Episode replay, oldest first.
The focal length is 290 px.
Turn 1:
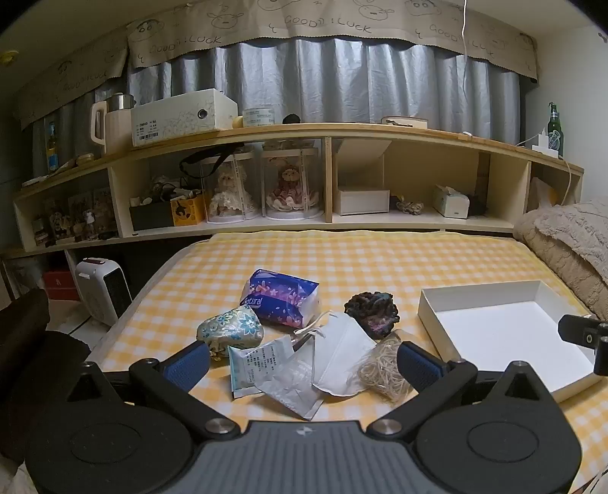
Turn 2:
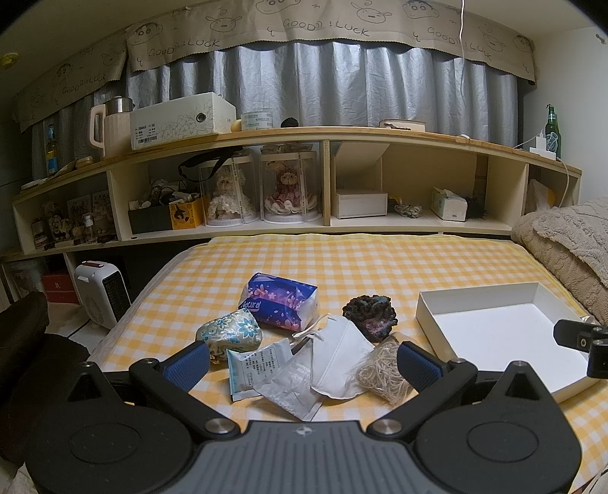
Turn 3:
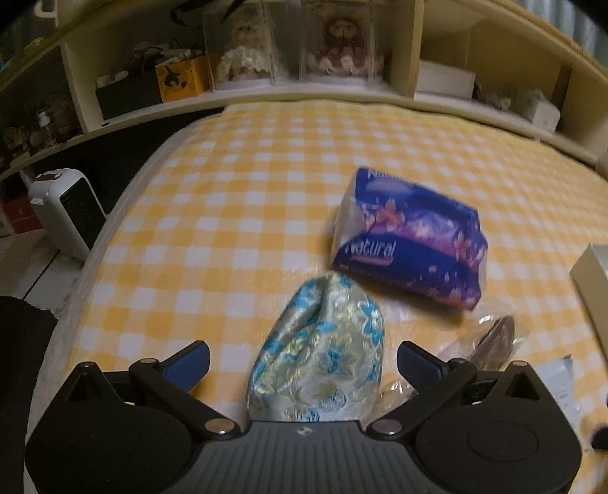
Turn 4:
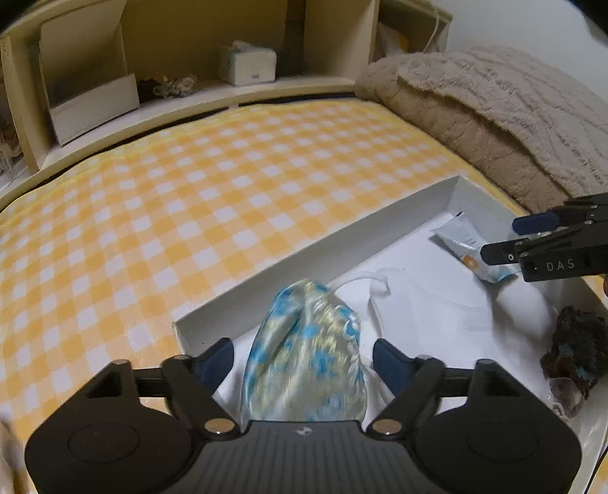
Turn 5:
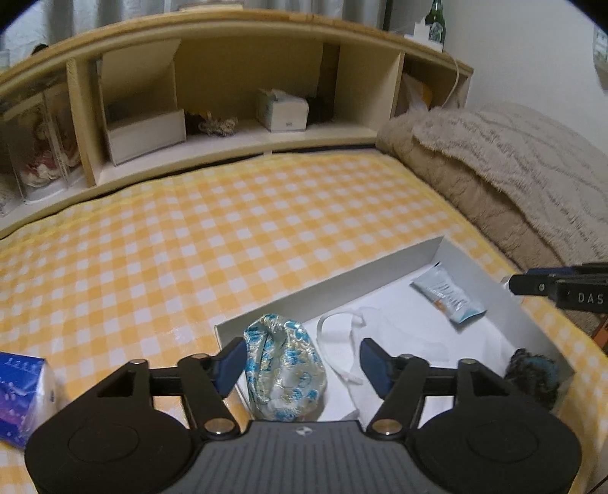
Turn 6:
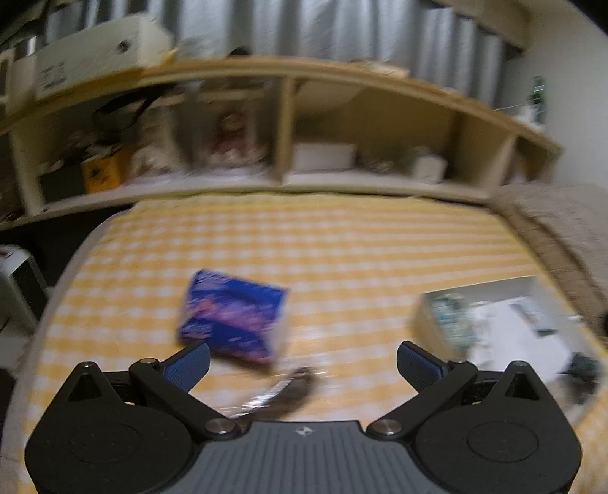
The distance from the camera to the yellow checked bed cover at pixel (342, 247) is 19.2 inches.
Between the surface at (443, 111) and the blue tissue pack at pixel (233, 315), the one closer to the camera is the blue tissue pack at pixel (233, 315).
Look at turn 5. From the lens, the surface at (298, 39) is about 22.9 inches away.
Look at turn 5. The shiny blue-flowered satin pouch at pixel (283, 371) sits 7.9 inches from the camera.
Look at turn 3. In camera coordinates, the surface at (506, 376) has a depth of 2.7 inches.
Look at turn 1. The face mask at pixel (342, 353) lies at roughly 14.6 inches from the camera.
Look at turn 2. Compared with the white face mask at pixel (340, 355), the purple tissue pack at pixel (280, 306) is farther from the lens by 2.9 inches.
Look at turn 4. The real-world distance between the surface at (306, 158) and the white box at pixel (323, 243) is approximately 7.4 inches.
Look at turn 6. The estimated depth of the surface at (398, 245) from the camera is 20.2 inches.
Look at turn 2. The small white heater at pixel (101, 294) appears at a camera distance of 27.2 inches.
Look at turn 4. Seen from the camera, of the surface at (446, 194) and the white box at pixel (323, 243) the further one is the surface at (446, 194).
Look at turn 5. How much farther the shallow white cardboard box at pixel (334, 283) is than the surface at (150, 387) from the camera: 8.4 inches.
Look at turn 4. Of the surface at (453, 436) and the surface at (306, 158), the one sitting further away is the surface at (306, 158).
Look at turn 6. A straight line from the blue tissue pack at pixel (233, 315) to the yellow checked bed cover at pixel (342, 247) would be 10.1 inches long.
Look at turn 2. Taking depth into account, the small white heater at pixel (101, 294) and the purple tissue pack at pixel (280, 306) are 24.3 inches apart.
